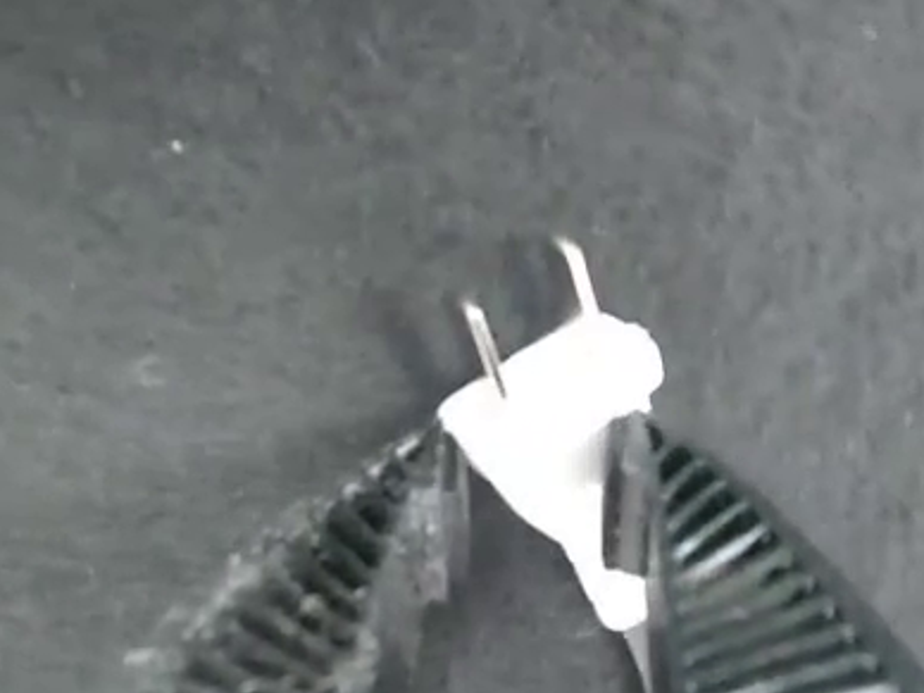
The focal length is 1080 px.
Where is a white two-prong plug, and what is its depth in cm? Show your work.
Position in the image: (534, 417)
Opposite edges: (507, 501), (664, 373)
Size in the image = sqrt((664 - 507)**2 + (501 - 373)**2) = 203 px
True size ~ 2.4 cm
Distance = focal length * true size / size in the image = 1080 * 2.4 / 203 = 12.8 cm
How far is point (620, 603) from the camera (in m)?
0.138
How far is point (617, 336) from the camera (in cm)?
12.4
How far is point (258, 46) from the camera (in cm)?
10.7
